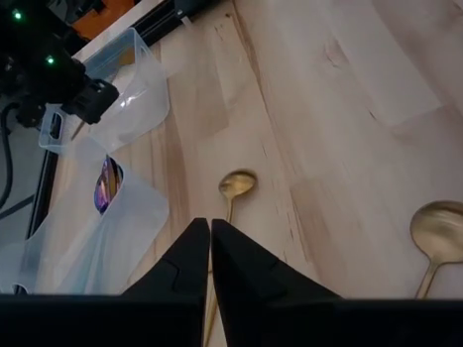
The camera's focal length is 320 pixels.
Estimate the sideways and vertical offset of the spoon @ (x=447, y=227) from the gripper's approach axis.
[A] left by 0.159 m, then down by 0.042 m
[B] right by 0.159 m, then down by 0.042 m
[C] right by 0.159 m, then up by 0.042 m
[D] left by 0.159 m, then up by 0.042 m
[B]
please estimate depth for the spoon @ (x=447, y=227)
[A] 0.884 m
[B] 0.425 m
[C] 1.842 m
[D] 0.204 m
[D]
